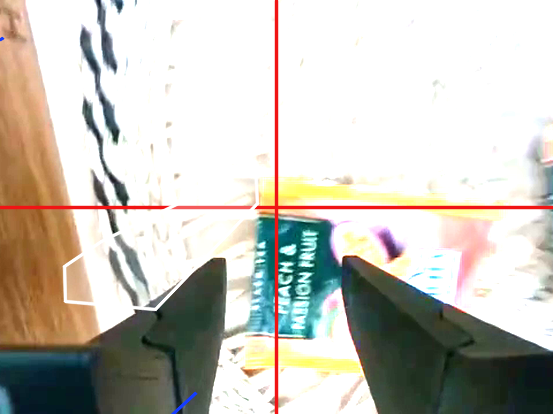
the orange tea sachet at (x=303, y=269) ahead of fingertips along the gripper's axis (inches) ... 0.5
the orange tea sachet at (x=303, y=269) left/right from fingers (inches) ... right: 0.3
